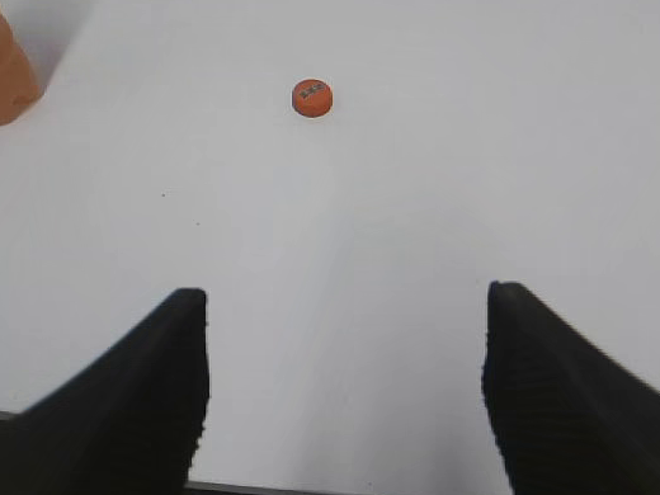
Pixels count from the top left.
Point to the cap.
Answer: <312, 95>
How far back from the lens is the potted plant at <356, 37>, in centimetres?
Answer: Not in view.
The surface at <382, 444> is it farther from camera than the surface at <468, 244>? (yes/no)
Answer: No.
Where along the depth axis is the surface at <170, 277>, counting from the camera, in centimetres?
Answer: Around 37.8 centimeters.
